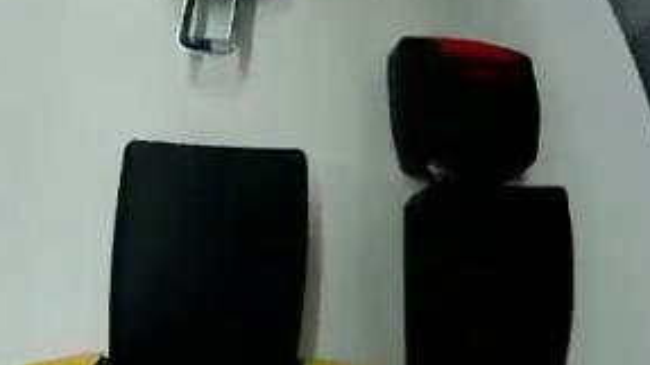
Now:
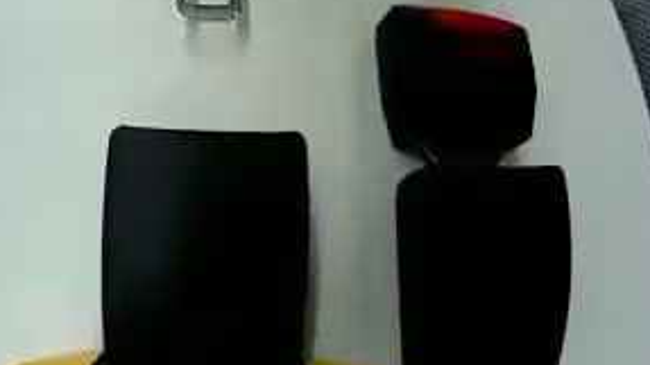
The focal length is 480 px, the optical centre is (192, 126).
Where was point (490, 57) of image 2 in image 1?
[497, 85]
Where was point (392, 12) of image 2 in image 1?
[403, 42]
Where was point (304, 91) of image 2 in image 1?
[317, 114]
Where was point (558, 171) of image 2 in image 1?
[561, 191]
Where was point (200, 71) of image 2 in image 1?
[219, 93]
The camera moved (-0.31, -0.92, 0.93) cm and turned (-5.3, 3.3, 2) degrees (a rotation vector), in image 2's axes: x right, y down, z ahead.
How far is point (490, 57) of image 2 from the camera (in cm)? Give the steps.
Match in image 1: (497, 85)
Lens distortion: too large to triangulate
Depth by eye ≈ 12.9 cm
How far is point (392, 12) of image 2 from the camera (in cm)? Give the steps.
Match in image 1: (403, 42)
Lens distortion: too large to triangulate
Depth by eye ≈ 14.7 cm
